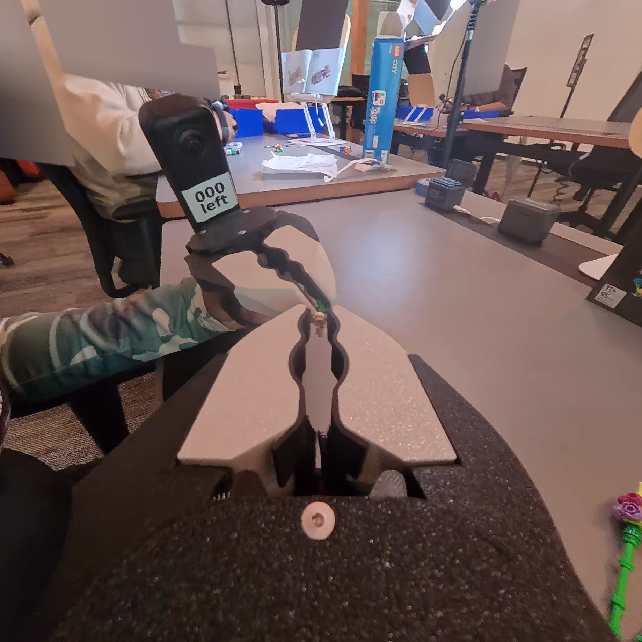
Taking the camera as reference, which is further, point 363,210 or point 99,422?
point 363,210

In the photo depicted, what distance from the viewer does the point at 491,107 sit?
7.642 feet

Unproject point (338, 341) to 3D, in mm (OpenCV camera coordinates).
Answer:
(6, 8, 102)

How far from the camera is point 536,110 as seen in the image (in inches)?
158.51

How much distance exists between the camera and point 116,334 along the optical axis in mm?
273

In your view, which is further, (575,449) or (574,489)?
(575,449)

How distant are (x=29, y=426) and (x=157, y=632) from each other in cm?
146.1

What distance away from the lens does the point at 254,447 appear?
6.5 cm

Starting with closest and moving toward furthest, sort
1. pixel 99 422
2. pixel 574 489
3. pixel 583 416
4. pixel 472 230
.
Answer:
1. pixel 574 489
2. pixel 583 416
3. pixel 99 422
4. pixel 472 230

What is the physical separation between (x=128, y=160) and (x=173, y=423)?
88.7 centimetres

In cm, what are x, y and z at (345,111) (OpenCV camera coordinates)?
(33.5, -283.1, 388.2)

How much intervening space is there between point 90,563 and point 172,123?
21.3 centimetres

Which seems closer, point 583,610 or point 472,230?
point 583,610

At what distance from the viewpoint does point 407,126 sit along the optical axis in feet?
7.515

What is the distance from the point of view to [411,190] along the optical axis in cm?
77.1

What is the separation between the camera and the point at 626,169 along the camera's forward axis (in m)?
1.274

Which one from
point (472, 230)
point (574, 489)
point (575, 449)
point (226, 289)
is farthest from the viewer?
point (472, 230)

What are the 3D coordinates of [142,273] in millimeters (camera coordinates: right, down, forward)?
(-607, -158, 962)

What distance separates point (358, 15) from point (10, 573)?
228.34 inches

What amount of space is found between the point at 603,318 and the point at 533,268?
0.123 meters

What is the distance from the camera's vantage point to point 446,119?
249.0cm

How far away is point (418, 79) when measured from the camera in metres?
2.358

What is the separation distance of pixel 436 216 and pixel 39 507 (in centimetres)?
71.8
